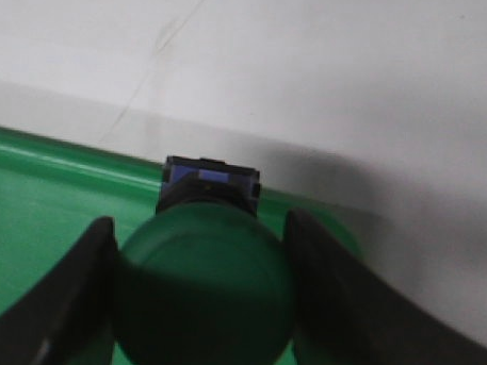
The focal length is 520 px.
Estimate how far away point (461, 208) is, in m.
0.254
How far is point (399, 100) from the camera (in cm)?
25.8
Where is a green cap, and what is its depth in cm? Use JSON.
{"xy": [204, 294], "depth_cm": 9.3}
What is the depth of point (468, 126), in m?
0.254
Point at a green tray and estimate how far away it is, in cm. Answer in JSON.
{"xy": [19, 155], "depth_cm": 25.2}
